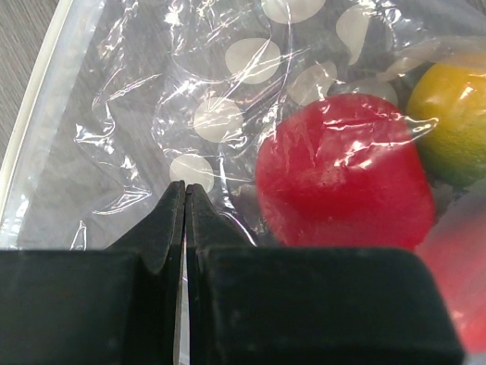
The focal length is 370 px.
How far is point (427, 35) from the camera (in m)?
0.189
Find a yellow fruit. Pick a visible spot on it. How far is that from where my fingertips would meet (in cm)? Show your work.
Where the fingertips would meet: at (185, 190), depth ≈ 14.9 cm
Yellow fruit: at (451, 96), depth ≈ 14.1 cm
Ahead = object depth - fingertip depth = 14.1 - 14.9 = -0.8 cm
Right of the fingertips ≈ 10.4 cm
Down from the fingertips ≈ -3.7 cm
Straight-line distance = sqrt(ahead^2 + right^2 + down^2) = sqrt((-0.8)^2 + 10.4^2 + (-3.7)^2) = 11.1 cm
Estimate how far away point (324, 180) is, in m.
0.150
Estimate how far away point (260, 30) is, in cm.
20.5
